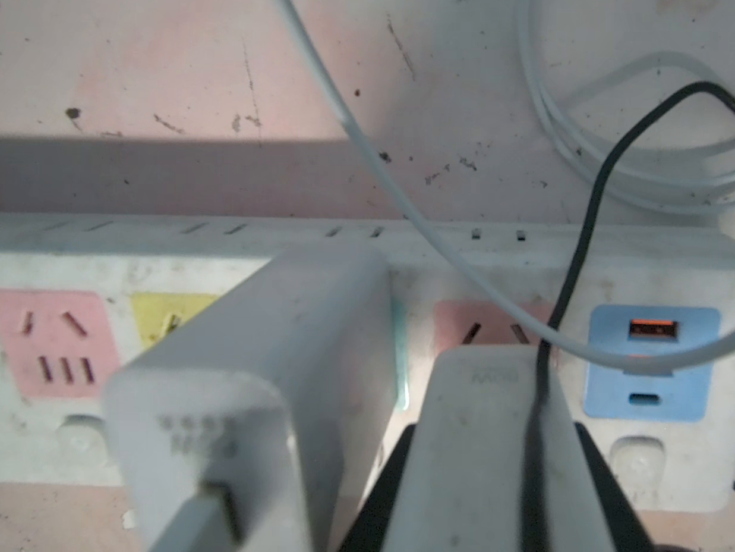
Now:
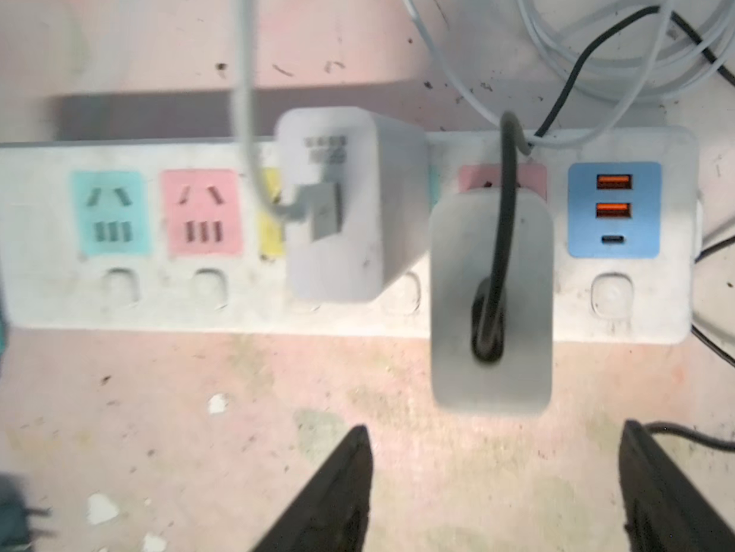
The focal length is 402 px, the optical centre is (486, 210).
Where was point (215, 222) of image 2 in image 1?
[82, 358]
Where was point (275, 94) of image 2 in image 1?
[164, 157]
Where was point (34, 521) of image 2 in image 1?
out of view
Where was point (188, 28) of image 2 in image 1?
[14, 52]
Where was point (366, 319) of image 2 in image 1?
hidden
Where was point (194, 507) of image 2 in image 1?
out of view
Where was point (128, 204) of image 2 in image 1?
out of view
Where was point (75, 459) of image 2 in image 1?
out of view
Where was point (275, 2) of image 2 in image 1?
[148, 19]
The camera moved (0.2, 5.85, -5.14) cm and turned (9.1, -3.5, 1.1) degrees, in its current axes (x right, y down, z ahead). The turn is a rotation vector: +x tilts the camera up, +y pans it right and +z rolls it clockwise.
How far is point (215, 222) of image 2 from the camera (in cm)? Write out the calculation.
In image 1: (82, 358)
Lens distortion: small, but non-square pixels can throw off triangulation
Depth: about 16.7 cm
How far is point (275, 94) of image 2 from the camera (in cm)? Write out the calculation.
In image 1: (164, 157)
Lens distortion: small, but non-square pixels can throw off triangulation
Depth: about 19.0 cm
